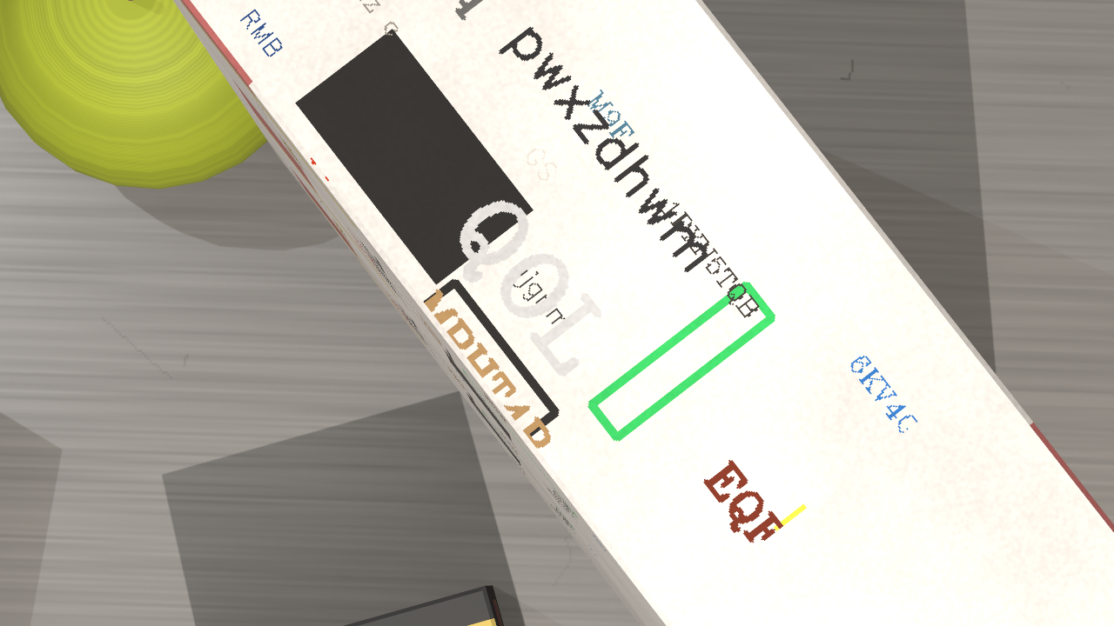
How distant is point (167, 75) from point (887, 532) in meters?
0.274

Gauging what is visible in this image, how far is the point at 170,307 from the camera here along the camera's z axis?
75.6 cm

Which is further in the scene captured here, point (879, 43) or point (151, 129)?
point (879, 43)

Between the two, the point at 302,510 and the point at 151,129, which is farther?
the point at 302,510

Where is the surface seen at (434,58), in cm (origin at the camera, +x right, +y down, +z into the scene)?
(-1.7, -3.5, 47.1)

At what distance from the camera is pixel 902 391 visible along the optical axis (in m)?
0.467

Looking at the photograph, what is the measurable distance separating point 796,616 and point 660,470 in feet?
0.089

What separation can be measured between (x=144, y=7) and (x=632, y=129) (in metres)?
0.246

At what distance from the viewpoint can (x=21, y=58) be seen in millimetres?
704

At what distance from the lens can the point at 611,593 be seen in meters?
0.751

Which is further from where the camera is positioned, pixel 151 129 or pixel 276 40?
pixel 151 129

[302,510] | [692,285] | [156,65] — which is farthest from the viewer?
[302,510]

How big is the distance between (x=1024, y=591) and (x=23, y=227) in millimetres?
349

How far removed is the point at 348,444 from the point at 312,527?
20mm

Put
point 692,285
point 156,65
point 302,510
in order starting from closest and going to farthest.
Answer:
point 692,285
point 156,65
point 302,510

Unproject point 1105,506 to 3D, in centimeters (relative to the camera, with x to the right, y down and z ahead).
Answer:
(12.0, 4.3, 75.2)

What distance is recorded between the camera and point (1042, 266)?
0.756 metres

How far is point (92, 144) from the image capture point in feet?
2.322

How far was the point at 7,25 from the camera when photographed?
0.705 meters

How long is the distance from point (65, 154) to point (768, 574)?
290 mm

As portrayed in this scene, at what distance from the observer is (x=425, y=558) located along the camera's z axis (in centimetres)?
75.1

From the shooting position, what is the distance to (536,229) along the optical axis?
0.469 m

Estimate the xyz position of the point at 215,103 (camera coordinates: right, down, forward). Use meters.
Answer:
(-0.070, -0.043, 0.703)
